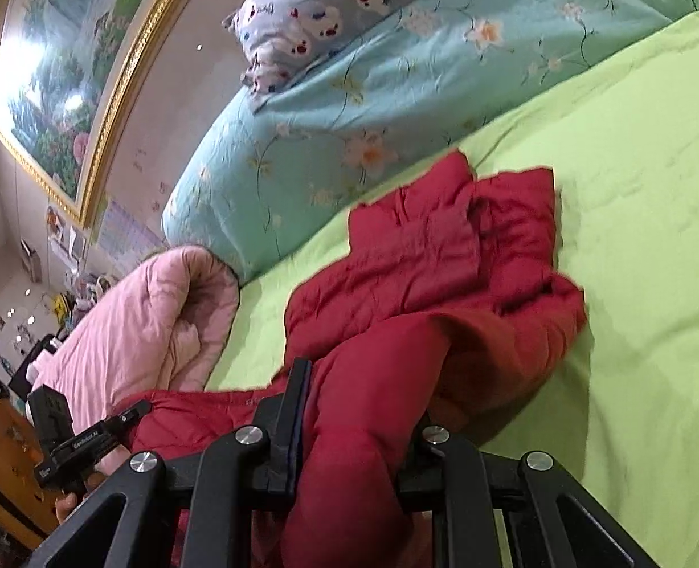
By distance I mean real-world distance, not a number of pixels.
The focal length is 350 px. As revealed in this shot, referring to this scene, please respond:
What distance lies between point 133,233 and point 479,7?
1.589 metres

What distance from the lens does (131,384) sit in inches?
28.11

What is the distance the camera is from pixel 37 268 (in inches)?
81.36

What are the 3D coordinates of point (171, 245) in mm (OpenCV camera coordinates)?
(-559, -118, 988)

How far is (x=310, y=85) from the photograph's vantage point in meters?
0.577

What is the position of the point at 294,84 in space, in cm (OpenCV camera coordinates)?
(-10.6, -39.3, 59.9)

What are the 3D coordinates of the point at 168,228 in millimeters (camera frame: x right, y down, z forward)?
(-562, -170, 969)

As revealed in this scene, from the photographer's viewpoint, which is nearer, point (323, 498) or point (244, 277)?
point (323, 498)

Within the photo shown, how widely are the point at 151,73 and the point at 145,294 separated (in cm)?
70.5

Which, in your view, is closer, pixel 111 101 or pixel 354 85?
pixel 354 85

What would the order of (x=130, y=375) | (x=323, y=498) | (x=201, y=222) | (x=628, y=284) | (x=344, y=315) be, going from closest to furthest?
(x=323, y=498) → (x=628, y=284) → (x=344, y=315) → (x=130, y=375) → (x=201, y=222)

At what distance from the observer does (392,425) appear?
79 mm

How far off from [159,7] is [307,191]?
0.739 metres

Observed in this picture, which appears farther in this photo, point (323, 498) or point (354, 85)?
point (354, 85)

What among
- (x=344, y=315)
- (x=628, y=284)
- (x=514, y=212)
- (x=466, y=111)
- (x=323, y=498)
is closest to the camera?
(x=323, y=498)

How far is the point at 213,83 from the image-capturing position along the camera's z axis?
2.746ft

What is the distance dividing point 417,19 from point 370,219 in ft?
1.264

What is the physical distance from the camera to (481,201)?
37.1 centimetres

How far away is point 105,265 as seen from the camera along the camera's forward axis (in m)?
1.650

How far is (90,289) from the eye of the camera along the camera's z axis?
1.692m

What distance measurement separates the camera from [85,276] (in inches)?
69.60

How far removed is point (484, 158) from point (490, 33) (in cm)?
22.8

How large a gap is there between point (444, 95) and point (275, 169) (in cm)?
38.2
